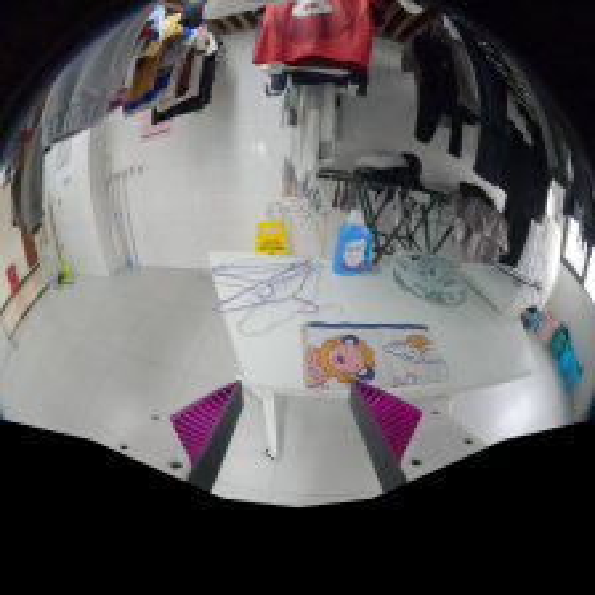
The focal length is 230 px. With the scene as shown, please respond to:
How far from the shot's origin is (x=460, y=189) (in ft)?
4.389

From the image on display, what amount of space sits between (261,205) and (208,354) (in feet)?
4.031

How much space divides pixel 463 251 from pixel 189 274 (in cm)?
243.2

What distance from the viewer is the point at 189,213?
1.877m

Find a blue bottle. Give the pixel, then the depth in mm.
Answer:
(354, 248), 779 mm

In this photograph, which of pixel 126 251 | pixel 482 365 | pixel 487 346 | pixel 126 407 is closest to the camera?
pixel 482 365

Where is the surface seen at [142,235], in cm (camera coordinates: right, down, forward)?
(-167.4, -66.1, 202.1)

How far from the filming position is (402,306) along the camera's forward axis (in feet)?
2.197

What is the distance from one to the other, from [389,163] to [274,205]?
826 millimetres

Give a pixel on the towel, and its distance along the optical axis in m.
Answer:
[373, 354], 0.494 m

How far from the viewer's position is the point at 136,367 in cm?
119.9

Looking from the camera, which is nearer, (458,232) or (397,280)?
(397,280)

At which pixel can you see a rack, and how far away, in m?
[399, 192], 1.195 m

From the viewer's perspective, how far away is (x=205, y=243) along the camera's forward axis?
2.040 m

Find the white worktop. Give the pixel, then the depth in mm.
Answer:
(269, 349), 499 mm

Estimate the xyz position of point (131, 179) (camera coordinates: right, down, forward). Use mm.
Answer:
(-1685, -1188, 1649)

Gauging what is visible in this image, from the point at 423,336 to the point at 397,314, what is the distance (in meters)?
0.113

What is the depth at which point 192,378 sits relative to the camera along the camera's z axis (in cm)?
122.4

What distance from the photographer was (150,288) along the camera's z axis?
1.965 m

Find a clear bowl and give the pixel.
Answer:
[428, 280]

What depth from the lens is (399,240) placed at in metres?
1.733

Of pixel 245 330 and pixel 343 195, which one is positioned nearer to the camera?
pixel 245 330
